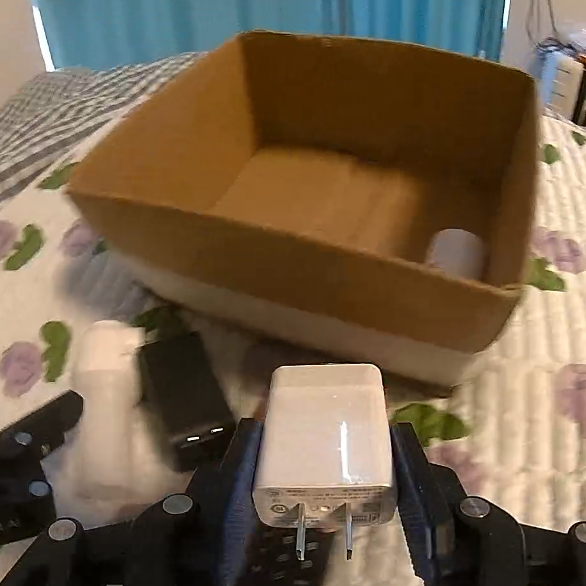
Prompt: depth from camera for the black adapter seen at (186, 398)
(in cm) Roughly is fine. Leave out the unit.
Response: 18

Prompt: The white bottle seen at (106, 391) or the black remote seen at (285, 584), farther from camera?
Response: white bottle

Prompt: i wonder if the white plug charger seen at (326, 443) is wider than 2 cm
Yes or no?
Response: yes

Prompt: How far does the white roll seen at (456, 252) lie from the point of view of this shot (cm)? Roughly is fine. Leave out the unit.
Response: 21

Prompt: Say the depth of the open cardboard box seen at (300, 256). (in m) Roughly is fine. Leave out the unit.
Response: 0.14

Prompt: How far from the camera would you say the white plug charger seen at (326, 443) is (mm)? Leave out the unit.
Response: 107

